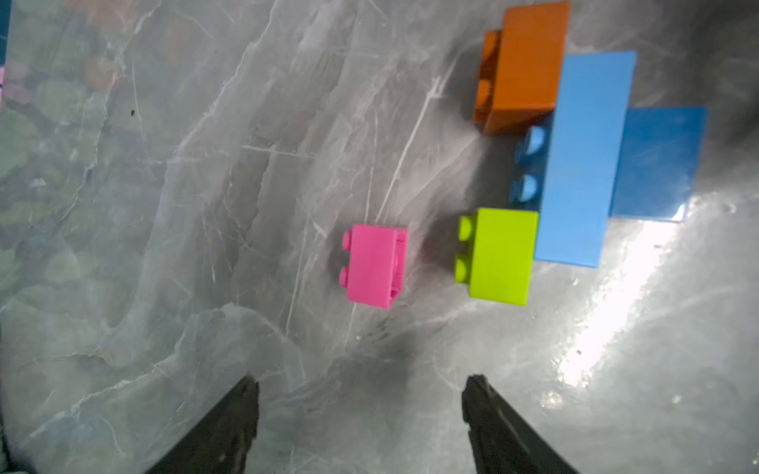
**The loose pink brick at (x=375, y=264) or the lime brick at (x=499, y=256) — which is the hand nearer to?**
The loose pink brick is the nearer one.

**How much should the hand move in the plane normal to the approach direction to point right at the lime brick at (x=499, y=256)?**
Shift 4.8 cm right and 3.9 cm up.

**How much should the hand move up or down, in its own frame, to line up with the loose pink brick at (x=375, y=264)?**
It's 2.9 cm up in the gripper's frame.

